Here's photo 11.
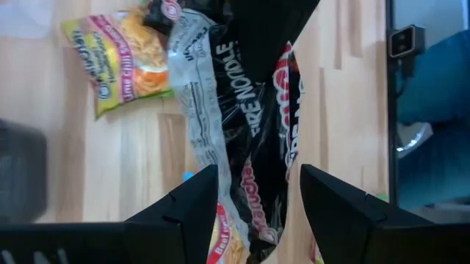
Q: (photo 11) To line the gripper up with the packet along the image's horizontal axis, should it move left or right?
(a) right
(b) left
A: b
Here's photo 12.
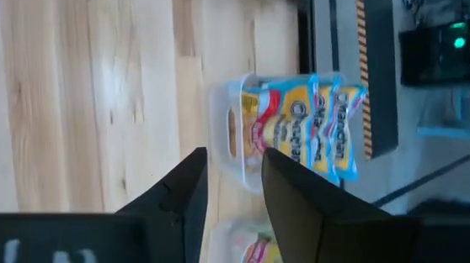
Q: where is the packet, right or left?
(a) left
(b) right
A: b
